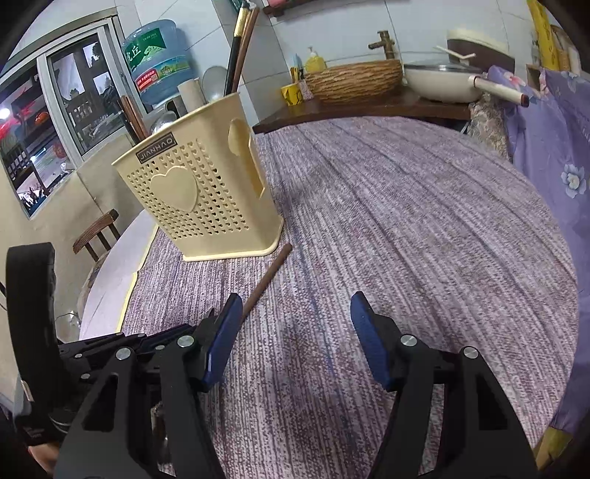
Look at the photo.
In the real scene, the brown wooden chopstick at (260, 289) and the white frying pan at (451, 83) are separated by 708 mm, point to point.
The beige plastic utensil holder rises 148 mm from the table.
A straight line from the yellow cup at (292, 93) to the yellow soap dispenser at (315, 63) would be 204 mm long.
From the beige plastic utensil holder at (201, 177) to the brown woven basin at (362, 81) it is 671 mm.
